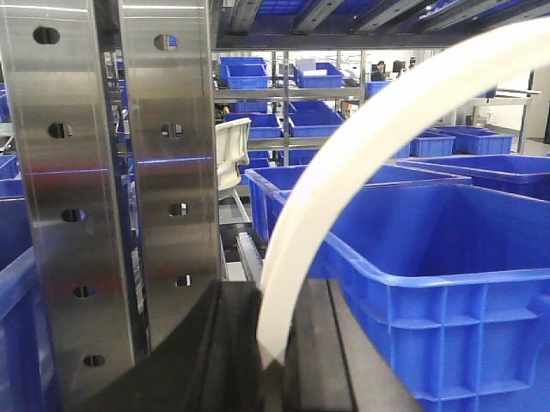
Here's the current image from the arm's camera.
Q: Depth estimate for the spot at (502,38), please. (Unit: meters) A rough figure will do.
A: 0.08 meters
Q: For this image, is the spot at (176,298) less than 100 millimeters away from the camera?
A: No
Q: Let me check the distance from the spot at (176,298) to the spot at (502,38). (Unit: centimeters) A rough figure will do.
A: 23 centimeters
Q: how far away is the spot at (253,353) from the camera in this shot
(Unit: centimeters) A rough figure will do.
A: 9 centimeters
